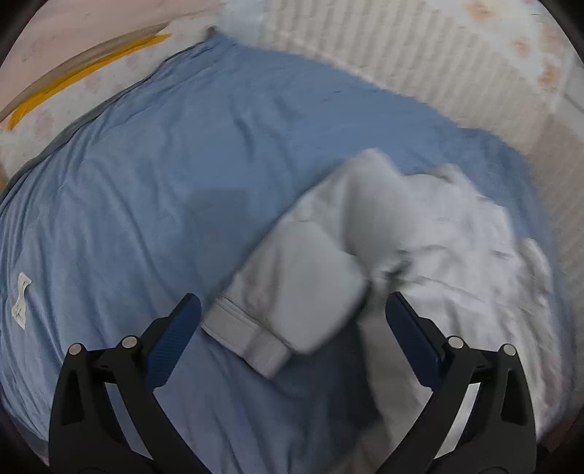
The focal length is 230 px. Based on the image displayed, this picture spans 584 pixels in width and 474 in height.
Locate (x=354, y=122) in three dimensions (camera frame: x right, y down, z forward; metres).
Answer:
(0.194, -0.360, 0.632)

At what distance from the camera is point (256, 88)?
0.629 m

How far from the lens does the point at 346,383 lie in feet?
0.790

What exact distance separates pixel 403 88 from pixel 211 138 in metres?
1.114

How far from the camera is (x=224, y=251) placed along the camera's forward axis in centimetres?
32.2

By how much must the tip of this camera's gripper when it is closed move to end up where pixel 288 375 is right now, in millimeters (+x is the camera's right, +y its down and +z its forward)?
(-6, 137, 110)

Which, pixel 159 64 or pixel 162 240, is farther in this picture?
pixel 159 64

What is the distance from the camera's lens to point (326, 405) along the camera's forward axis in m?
0.221

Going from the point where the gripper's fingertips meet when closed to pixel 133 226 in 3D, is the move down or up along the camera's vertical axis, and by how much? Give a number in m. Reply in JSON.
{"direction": "up", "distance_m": 0.052}

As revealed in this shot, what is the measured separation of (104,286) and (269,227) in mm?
285

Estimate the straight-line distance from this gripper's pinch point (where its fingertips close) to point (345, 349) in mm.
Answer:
193

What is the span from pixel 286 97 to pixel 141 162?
47.8cm

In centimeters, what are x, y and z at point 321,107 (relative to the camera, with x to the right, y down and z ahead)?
(9.0, -41.4, 63.6)

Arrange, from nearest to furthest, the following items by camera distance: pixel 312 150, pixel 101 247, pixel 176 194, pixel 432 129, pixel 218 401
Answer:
1. pixel 218 401
2. pixel 101 247
3. pixel 176 194
4. pixel 312 150
5. pixel 432 129

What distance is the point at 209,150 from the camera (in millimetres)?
431

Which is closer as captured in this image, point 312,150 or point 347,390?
point 347,390

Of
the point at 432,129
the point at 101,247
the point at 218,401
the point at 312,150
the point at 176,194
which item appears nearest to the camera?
the point at 218,401

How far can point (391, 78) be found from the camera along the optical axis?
925mm

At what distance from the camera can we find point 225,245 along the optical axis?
0.327 m

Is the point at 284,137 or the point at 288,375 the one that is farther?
the point at 284,137

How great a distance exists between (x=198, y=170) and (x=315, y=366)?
386 mm

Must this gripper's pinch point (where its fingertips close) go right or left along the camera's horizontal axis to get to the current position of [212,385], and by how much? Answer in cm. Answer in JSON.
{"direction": "left", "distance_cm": 9.7}

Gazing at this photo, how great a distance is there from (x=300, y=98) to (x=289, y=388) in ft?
2.468

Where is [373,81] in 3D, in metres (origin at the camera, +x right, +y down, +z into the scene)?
(0.437, -0.852, 0.973)

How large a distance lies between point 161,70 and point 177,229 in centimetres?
72.1

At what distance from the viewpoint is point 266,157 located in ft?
1.478

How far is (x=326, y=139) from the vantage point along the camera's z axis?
1.768 ft
